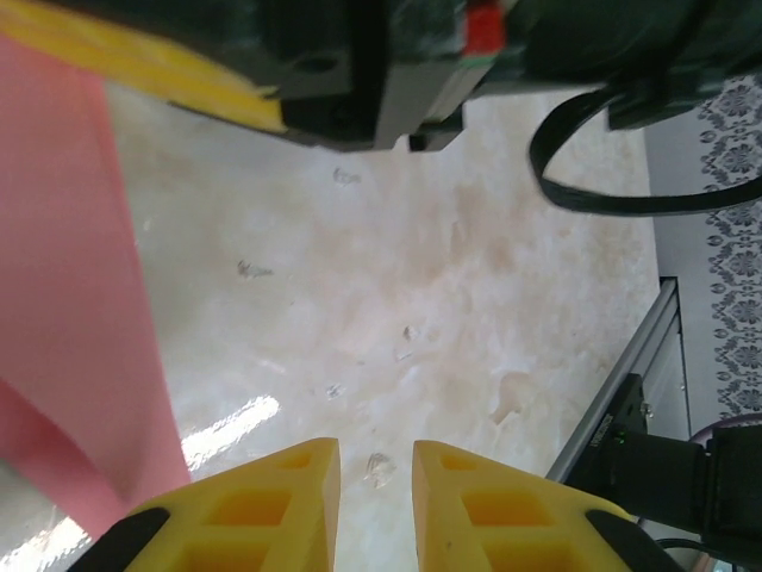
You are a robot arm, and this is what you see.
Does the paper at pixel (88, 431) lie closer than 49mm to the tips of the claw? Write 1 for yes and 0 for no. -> 0
